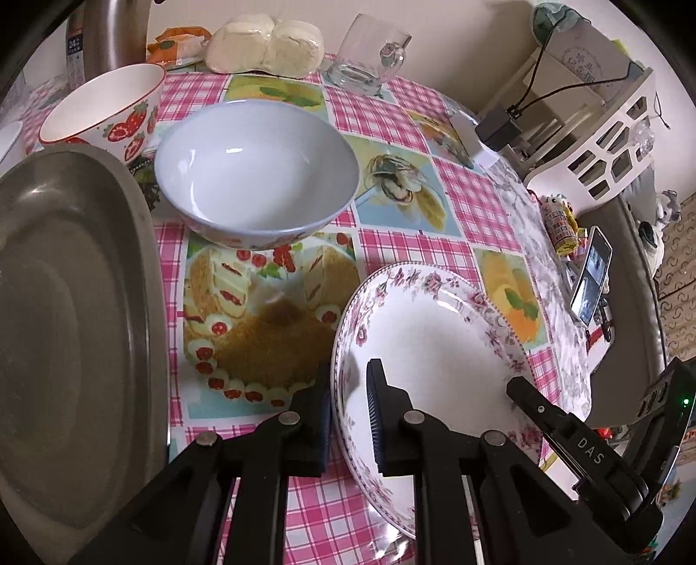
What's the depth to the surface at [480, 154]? 33.1 cm
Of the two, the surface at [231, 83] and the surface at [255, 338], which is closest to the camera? the surface at [255, 338]
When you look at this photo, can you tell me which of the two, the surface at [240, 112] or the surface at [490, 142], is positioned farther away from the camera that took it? the surface at [490, 142]
